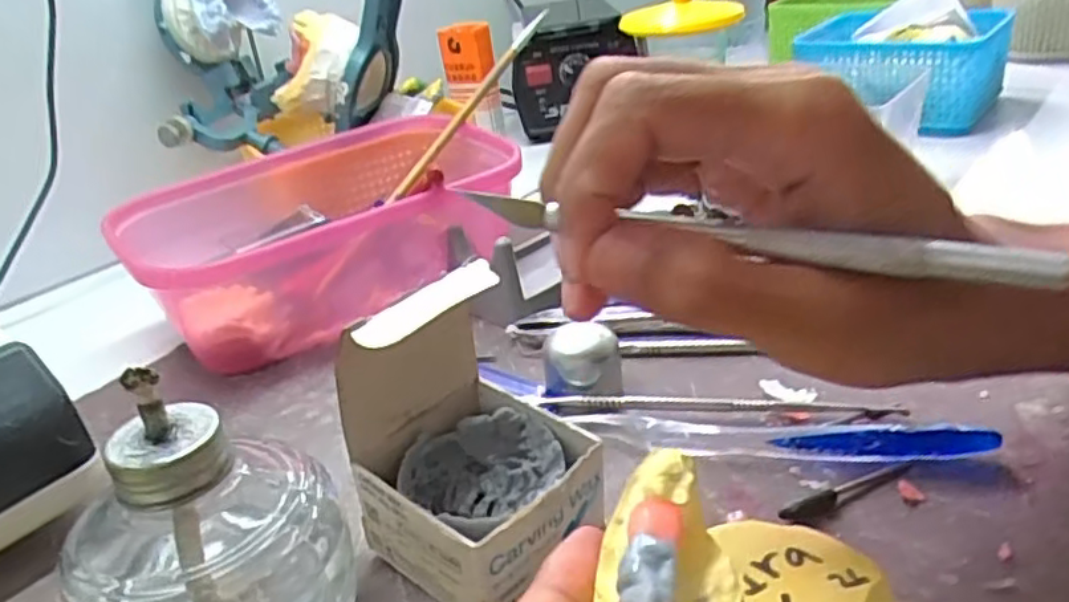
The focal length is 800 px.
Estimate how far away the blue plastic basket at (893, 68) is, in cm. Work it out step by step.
Opposite edges: (791, 53), (1009, 50)
True size ≈ 16.4 cm
Apparent size = √((1009 − 791)² + (53 − 50)²) = 218 px
Depth = focal length × true size ÷ apparent size = 800 × 16.4 ÷ 218 = 60.2 cm
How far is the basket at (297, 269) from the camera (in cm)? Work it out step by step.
Opposite edges: (130, 275), (520, 147)
True size ≈ 21.5 cm
Apparent size = √((520 − 130)² + (275 − 147)²) = 410 px
Depth = focal length × true size ÷ apparent size = 800 × 21.5 ÷ 410 = 42.0 cm
